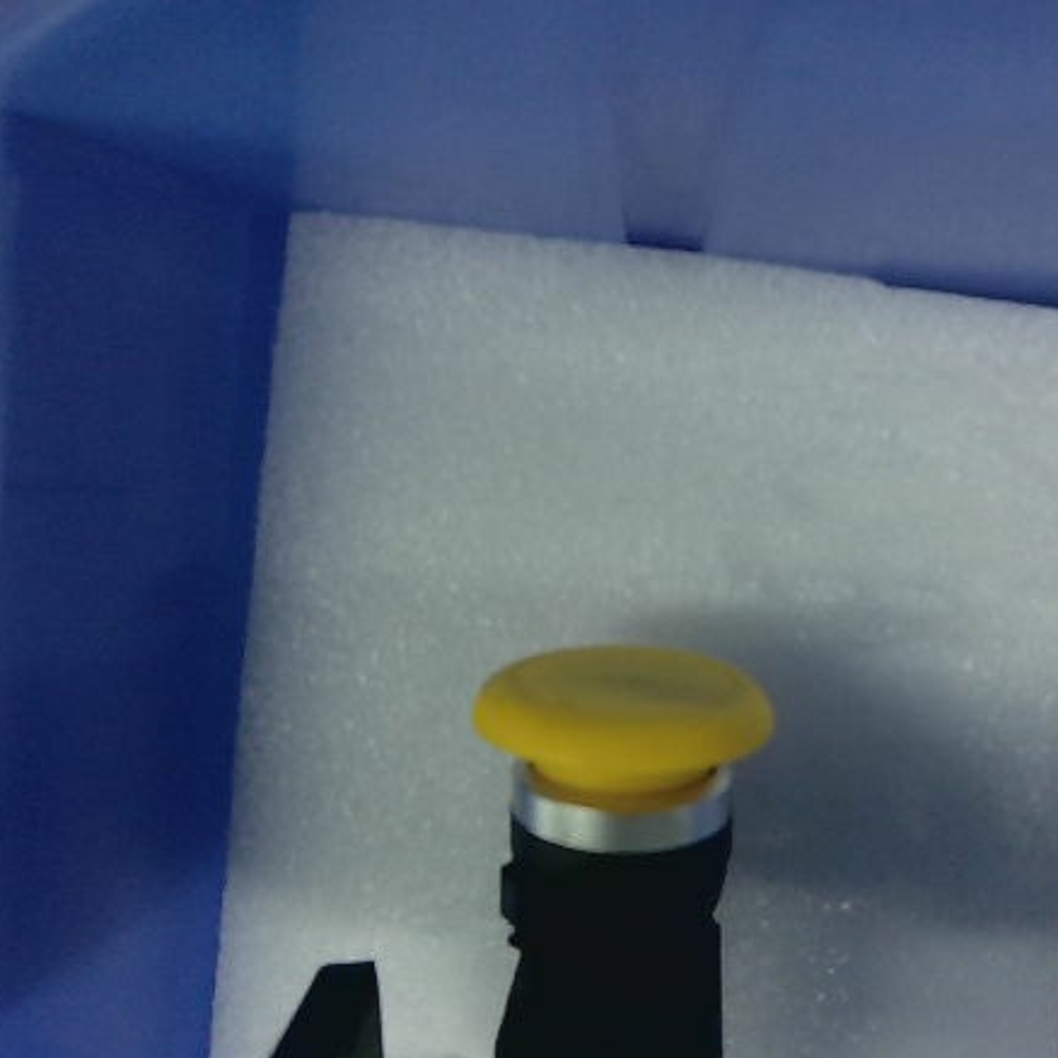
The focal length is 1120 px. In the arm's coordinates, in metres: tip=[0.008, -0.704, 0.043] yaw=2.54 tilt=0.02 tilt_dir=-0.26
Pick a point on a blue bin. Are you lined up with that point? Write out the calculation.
Blue bin: at (97, 167)
Going straight down, the gripper lands at: (713, 984)
Gap right in the image ≈ -0.074 m
Gap up in the image ≈ 0.111 m
Image right, in the arm's axes = (cos(yaw), sin(yaw)) = (cos(2.54), sin(2.54)) = (-0.824, 0.566)
Image up, in the arm's axes = (-sin(yaw), cos(yaw)) = (-0.566, -0.824)
Move = gap right * image right + gap up * image up = -0.074 * (-0.824, 0.566) + 0.111 * (-0.566, -0.824) = (-0.002, -0.133) m
Goal = tip + move = (0.008, -0.704) + (-0.002, -0.133) = (0.006, -0.837) m
Distance to move = sqrt((-0.002)^2 + (-0.133)^2) = 0.133 m
Lined up (within 0.02 m)? 0.133 >= 0.02, so no
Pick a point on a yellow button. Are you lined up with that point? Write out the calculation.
Yellow button: at (612, 718)
Going straight down, the gripper lands at: (713, 984)
Gap right in the image ≈ -0.013 m
Gap up in the image ≈ 0.043 m
Image right, in the arm's axes = (cos(yaw), sin(yaw)) = (cos(2.54), sin(2.54)) = (-0.824, 0.566)
Image up, in the arm's axes = (-sin(yaw), cos(yaw)) = (-0.566, -0.824)
Move = gap right * image right + gap up * image up = -0.013 * (-0.824, 0.566) + 0.043 * (-0.566, -0.824) = (-0.014, -0.043) m
Goal = tip + move = (0.008, -0.704) + (-0.014, -0.043) = (-0.006, -0.747) m
Distance to move = sqrt((-0.014)^2 + (-0.043)^2) = 0.045 m
Lined up (within 0.02 m)? 0.045 >= 0.02, so no
